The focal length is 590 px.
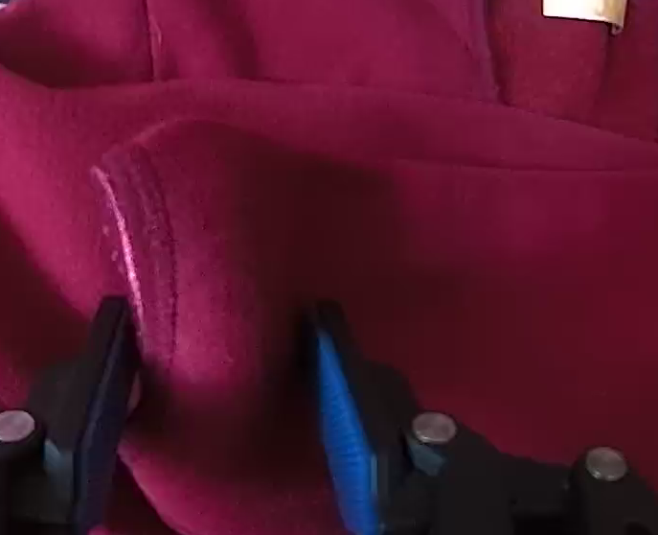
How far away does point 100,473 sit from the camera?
0.080m

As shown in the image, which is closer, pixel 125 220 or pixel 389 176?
pixel 125 220

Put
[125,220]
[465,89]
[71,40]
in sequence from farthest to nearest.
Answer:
[465,89] → [71,40] → [125,220]

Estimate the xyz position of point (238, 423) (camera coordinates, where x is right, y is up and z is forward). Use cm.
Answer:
(-1.6, -3.0, 10.8)

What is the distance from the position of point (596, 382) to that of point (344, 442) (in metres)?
0.095

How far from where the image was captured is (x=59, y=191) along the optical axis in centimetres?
11.7

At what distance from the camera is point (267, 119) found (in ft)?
0.472

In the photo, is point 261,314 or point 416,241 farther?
point 416,241

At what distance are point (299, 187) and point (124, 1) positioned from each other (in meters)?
0.076

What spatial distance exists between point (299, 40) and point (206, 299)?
91 mm

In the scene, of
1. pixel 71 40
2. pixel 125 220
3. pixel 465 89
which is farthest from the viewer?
pixel 465 89

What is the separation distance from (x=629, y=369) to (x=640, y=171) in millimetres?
66

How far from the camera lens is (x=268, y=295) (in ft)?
0.367

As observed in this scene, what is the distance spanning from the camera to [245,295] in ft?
0.353

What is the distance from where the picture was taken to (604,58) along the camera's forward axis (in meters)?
0.192

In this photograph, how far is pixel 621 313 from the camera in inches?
6.38

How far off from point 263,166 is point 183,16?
0.060 meters

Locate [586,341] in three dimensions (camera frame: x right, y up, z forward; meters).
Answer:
(0.073, -0.023, 0.155)

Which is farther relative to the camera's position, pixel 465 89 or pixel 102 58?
pixel 465 89

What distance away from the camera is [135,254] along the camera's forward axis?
4.04 inches

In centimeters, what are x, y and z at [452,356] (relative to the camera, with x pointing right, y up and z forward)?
(3.0, -2.2, 14.0)

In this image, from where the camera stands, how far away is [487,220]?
152 mm

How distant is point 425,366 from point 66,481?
8.8 centimetres
